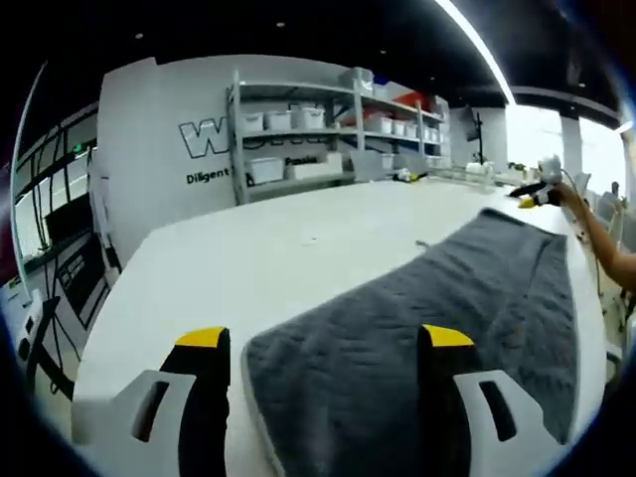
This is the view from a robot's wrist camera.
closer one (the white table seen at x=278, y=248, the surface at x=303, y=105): white table seen at x=278, y=248
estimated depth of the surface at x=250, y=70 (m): 1.99
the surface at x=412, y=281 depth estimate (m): 0.26
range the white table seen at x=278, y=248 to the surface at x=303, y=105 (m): 2.84
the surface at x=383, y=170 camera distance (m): 2.60
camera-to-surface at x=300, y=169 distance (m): 2.34
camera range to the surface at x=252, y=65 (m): 1.98
